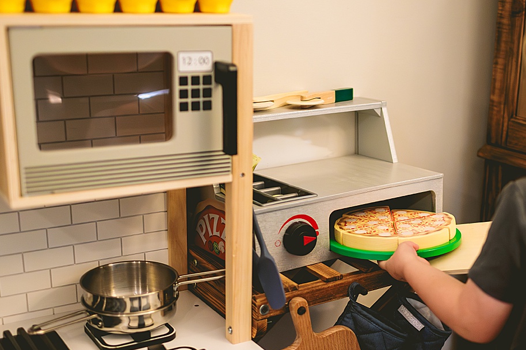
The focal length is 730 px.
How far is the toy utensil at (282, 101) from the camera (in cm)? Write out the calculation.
Opposite edges: (252, 102), (306, 94)
True size ≈ 12.2 cm
Size in pixels = √((306 - 252)² + (102 - 94)²) = 55 px
Depth = focal length · true size / size in pixels = 730 · 12.2 / 55 = 161.9 cm
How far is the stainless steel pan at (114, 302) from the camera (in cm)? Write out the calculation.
Opposite edges: (27, 331), (224, 270)
True size ≈ 38.9 cm
Size in pixels = √((224 - 27)² + (331 - 270)²) = 206 px
Depth = focal length · true size / size in pixels = 730 · 38.9 / 206 = 137.8 cm
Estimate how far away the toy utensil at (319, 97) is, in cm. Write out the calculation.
Opposite edges: (286, 103), (353, 93)
True size ≈ 15.8 cm
Size in pixels = √((353 - 286)² + (103 - 93)²) = 68 px
Depth = focal length · true size / size in pixels = 730 · 15.8 / 68 = 169.6 cm
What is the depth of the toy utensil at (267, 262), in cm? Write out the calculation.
Opposite edges: (252, 217), (285, 304)
True size ≈ 17.2 cm
Size in pixels = √((285 - 252)² + (304 - 217)²) = 93 px
Depth = focal length · true size / size in pixels = 730 · 17.2 / 93 = 135.0 cm
